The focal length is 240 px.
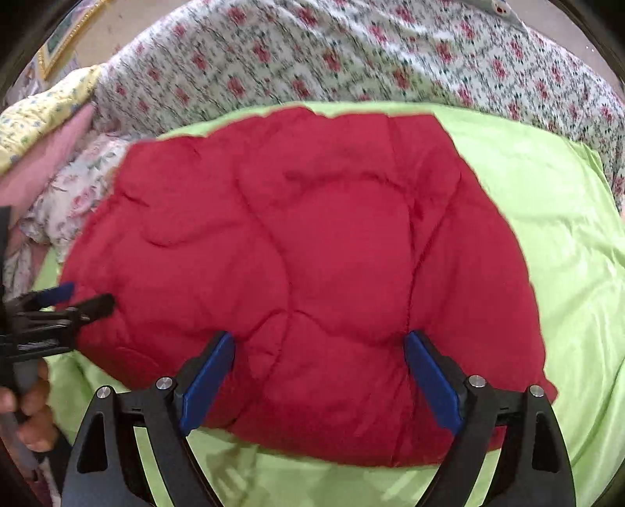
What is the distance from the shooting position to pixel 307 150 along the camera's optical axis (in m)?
0.175

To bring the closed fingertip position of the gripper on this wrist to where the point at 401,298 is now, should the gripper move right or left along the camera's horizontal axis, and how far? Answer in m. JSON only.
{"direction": "right", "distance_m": 0.038}

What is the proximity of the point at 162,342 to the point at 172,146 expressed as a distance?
0.262 m

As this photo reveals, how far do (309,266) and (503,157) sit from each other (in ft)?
1.271

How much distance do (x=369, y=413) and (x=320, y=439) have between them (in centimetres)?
2.5

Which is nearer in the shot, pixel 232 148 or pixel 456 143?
pixel 232 148

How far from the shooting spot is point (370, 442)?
0.277 feet

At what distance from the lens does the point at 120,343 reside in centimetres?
10.6

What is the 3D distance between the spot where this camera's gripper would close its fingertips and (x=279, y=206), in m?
0.077

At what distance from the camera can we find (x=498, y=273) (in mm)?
102

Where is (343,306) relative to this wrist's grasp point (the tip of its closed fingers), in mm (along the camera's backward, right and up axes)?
(23, 11, 19)

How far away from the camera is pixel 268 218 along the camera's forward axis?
0.135m

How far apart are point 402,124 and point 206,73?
0.469 meters

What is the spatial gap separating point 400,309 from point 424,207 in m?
0.067

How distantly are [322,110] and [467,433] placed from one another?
50.6 cm

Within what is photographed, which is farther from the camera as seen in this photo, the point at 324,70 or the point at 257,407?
the point at 324,70

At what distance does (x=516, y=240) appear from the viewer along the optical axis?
115mm

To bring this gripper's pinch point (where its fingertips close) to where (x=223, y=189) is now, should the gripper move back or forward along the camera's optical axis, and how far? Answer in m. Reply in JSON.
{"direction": "forward", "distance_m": 0.029}

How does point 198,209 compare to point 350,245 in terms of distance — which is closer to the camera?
point 350,245

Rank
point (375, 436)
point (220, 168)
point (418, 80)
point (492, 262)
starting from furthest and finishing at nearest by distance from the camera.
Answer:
point (418, 80), point (220, 168), point (492, 262), point (375, 436)

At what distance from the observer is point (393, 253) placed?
4.52 inches

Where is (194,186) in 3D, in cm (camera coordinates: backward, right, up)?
(-17.0, -10.0, 6.6)

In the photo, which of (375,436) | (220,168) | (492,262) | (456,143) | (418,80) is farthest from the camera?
(418,80)

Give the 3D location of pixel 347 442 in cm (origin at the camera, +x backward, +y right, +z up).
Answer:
(-8.6, 1.4, -7.9)

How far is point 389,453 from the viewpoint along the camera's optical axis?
0.082m

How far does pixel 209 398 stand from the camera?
0.244 ft

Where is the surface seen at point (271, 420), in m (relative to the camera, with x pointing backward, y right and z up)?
(-0.094, -0.021, -0.072)
